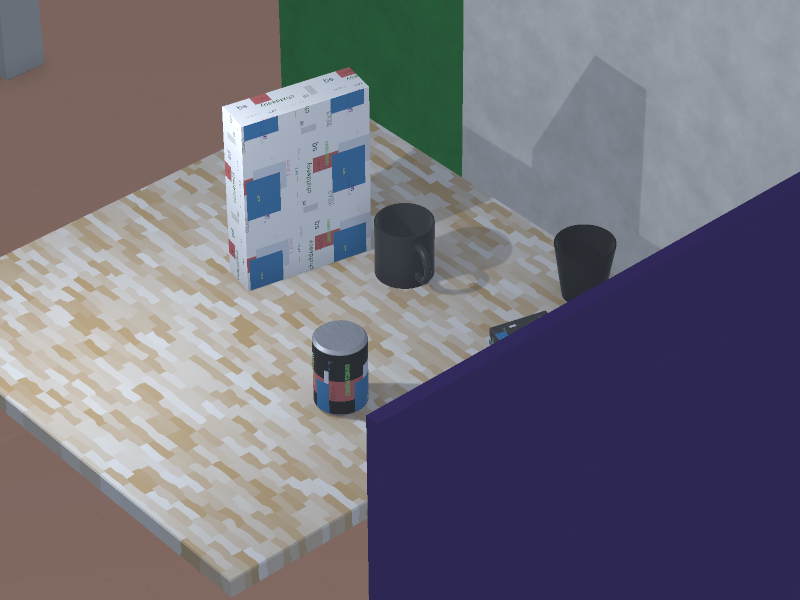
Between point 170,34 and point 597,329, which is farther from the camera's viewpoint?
point 170,34

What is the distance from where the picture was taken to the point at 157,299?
4.254 metres

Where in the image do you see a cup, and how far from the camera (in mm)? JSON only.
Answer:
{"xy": [583, 258], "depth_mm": 4264}

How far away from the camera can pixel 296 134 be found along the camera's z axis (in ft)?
13.625

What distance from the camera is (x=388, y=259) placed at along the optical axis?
4247 millimetres

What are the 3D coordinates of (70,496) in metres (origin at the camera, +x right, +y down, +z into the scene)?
(-0.558, 0.333, 5.138)

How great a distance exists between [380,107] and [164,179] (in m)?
1.319

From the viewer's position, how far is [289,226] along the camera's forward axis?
4.239 meters

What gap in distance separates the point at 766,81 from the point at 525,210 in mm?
687

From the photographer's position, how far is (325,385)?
402.1cm

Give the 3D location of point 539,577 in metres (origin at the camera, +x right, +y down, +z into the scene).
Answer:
(0.170, 0.339, 3.707)

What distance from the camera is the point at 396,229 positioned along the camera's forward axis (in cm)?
430.7

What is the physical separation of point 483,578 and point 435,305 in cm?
69.8

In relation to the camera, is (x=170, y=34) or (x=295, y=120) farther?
(x=170, y=34)

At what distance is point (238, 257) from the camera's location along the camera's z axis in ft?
13.973

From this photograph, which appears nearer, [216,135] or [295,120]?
[295,120]

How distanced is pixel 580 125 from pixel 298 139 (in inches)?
26.47

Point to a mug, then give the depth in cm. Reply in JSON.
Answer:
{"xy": [404, 245], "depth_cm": 422.4}

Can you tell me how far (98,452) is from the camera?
3992 mm
